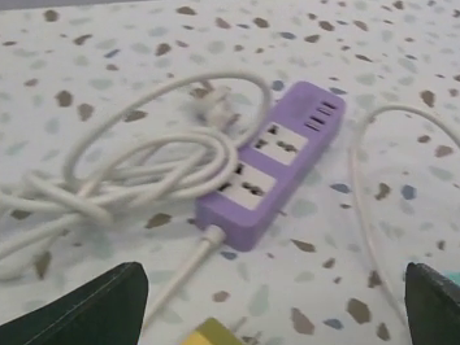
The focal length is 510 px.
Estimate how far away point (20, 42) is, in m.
0.449
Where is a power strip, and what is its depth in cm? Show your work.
Position in the image: (303, 122)
Endpoints: (245, 144), (299, 184)
Size in pixels = sqrt((299 - 245)^2 + (184 - 144)^2) = 67 px
Real size ≈ 4.9 cm
Depth = focal length * real size / size in pixels = 510 * 4.9 / 67 = 37.3 cm
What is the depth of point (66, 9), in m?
0.488
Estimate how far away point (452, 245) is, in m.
0.389
